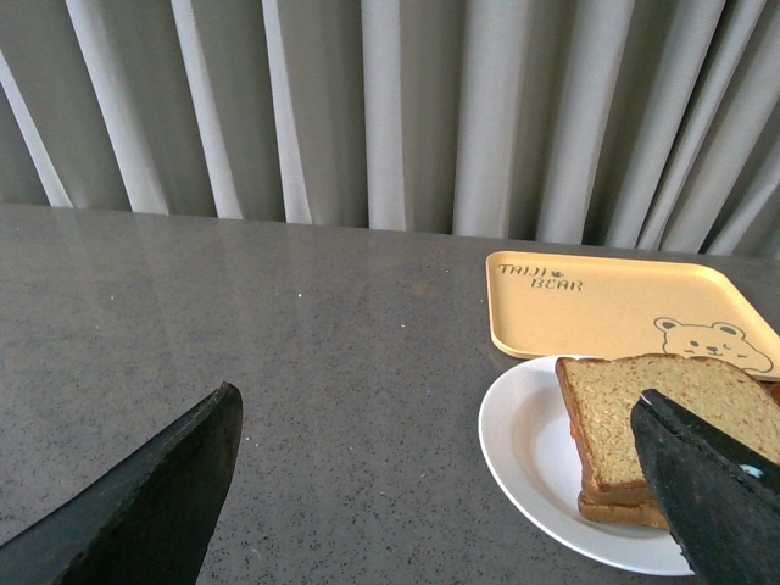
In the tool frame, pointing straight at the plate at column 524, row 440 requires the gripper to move down.
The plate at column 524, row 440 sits 32 cm from the gripper's fingertips.
